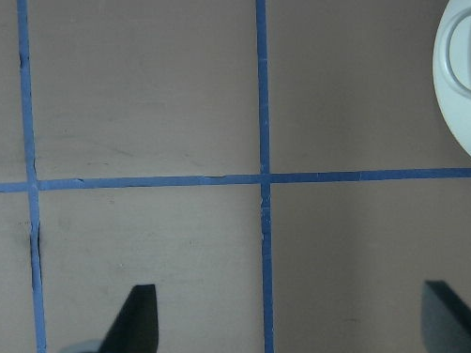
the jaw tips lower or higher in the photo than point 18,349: Higher.
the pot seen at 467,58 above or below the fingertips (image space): Above.
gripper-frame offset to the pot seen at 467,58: 6.1 inches right, 3.9 inches up, 7.3 inches forward.
